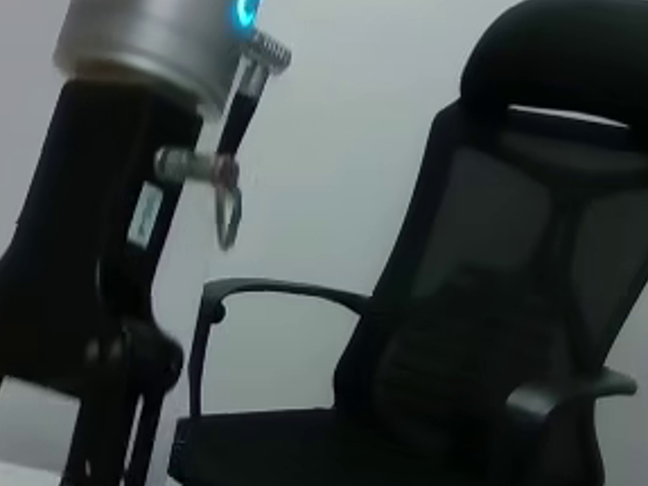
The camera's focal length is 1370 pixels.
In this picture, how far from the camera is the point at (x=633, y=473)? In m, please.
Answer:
Approx. 2.865 meters.
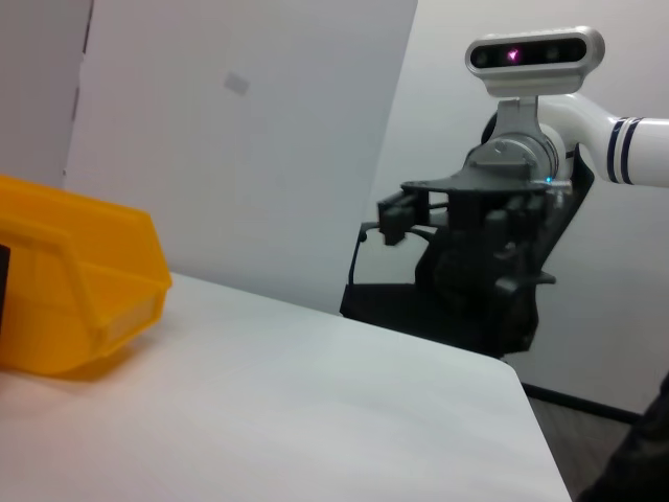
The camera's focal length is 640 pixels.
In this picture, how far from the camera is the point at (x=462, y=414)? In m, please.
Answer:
Approx. 0.602 meters.
